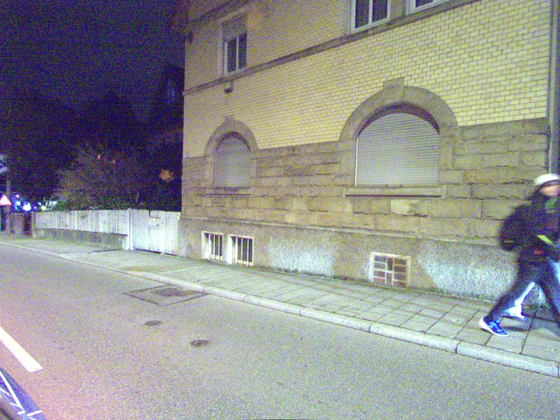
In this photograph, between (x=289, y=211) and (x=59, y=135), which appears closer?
(x=289, y=211)

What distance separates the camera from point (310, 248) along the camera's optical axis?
7552 mm

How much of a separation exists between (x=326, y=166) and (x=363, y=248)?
183cm

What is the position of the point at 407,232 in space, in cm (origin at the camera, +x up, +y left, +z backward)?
(-39, -228, -622)

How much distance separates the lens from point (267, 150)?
8.49 m

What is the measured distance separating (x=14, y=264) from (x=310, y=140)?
32.5 ft

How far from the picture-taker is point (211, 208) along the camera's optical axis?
9.92 metres

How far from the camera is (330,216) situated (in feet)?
23.9

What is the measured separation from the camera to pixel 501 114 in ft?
17.2

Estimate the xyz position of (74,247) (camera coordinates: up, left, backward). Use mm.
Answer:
(-1564, 8774, -15020)

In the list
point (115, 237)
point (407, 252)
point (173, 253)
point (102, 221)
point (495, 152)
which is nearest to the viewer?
point (495, 152)

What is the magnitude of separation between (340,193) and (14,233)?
88.8 feet

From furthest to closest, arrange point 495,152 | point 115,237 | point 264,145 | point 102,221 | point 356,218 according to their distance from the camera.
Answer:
point 102,221
point 115,237
point 264,145
point 356,218
point 495,152

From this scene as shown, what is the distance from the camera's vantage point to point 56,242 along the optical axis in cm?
1815

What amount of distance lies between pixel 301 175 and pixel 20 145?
3102cm

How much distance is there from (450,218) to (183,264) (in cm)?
695

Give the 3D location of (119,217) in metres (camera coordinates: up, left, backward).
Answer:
(-0.30, 6.28, -13.77)

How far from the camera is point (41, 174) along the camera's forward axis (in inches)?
1096

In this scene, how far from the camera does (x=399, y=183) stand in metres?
6.52

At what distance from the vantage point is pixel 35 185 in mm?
29746

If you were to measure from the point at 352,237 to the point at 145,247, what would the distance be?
859cm

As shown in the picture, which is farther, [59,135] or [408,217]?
[59,135]
